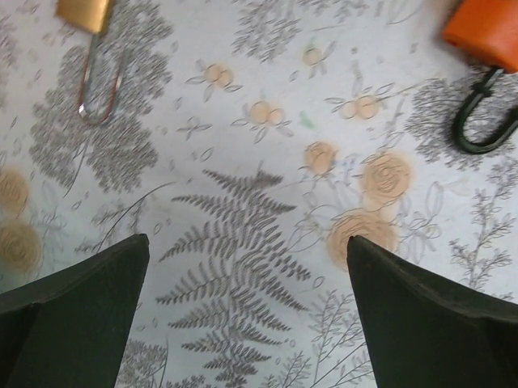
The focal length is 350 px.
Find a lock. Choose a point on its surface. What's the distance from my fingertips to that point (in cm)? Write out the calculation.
Where the fingertips would meet: pixel (248, 241), depth: about 14.9 cm
Lock: pixel (86, 18), depth: about 20.0 cm
Forward = object depth - fingertip depth = 20.0 - 14.9 = 5.1 cm
Right of the fingertips: about -9.5 cm
Down from the fingertips: about -12.3 cm
Total distance = sqrt(forward^2 + right^2 + down^2) = sqrt(5.1^2 + (-9.5)^2 + (-12.3)^2) = 16.4 cm
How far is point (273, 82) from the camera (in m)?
0.20
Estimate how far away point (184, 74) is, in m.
0.21
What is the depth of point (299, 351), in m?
0.23
